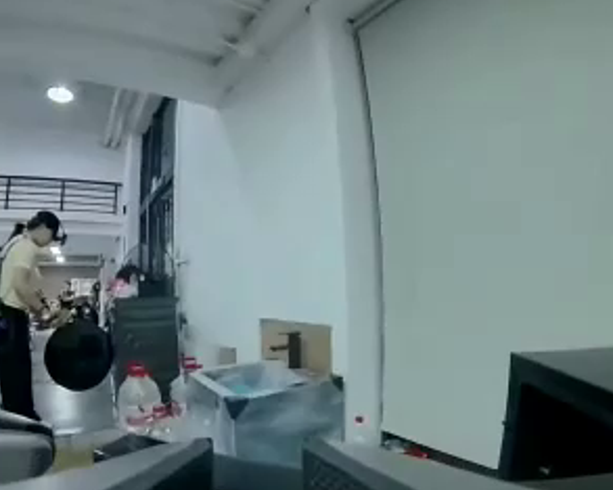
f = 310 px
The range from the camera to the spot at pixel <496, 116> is 1.10 meters.
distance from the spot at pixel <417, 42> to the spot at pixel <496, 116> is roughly 0.56 meters
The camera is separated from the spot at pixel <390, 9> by 1.49 meters.
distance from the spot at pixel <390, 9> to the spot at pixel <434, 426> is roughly 1.99 meters
